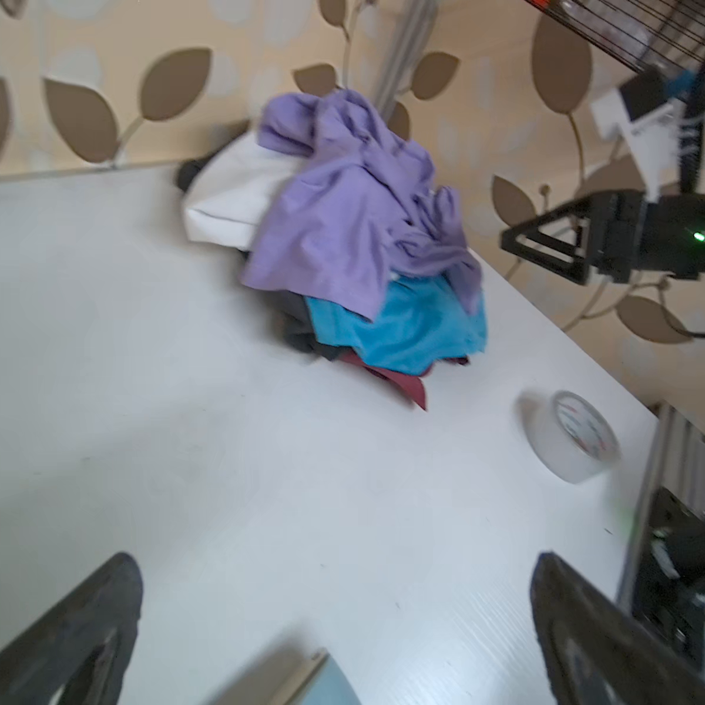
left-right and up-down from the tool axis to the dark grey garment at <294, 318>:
4 centimetres left, 7 centimetres down
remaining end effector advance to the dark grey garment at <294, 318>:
32 centimetres
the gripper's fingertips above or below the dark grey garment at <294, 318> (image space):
below
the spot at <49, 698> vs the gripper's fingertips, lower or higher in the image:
lower
